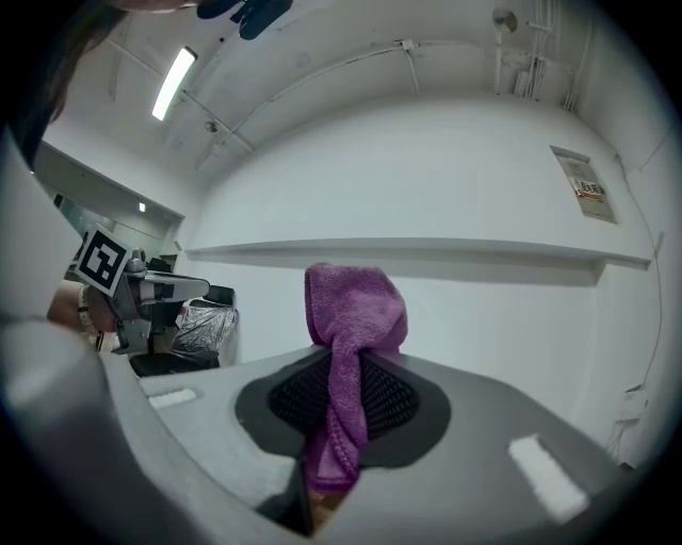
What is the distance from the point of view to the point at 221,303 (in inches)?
48.28

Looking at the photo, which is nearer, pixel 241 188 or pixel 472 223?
pixel 472 223

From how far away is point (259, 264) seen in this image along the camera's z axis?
4.053 ft

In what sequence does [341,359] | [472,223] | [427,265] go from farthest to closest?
[427,265] > [472,223] > [341,359]

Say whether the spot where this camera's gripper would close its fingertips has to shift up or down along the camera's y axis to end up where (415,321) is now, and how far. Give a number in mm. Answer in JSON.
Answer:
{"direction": "down", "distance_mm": 192}

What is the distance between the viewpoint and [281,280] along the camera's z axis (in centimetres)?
106.7

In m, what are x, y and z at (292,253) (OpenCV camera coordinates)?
(-0.362, -0.088, 1.081)

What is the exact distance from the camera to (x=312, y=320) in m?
0.108

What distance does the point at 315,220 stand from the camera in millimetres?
846

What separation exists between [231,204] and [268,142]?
994 mm

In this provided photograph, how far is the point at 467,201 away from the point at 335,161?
808 mm

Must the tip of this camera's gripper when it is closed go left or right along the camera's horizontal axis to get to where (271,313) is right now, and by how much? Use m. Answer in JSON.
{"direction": "left", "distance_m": 0.508}

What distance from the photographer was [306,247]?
972mm

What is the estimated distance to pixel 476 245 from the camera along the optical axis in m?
0.530

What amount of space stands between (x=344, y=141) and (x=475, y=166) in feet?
2.790

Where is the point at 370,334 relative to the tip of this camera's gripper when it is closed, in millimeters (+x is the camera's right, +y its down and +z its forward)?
(24, -8, -7)

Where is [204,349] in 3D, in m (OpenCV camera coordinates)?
(-1.050, 0.623, 0.889)

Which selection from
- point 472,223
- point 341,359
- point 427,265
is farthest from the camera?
point 427,265

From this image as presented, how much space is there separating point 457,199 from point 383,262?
1.450ft

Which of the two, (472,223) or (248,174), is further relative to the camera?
(248,174)

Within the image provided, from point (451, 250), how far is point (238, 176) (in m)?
2.453

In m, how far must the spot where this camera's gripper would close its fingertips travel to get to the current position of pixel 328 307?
0.026

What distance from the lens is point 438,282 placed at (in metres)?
0.650

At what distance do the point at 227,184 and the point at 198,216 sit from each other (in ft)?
3.158

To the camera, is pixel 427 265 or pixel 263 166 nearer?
pixel 427 265

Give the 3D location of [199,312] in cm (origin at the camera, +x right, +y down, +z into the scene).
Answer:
(-124.9, 39.7, 107.8)

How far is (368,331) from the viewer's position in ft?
0.328
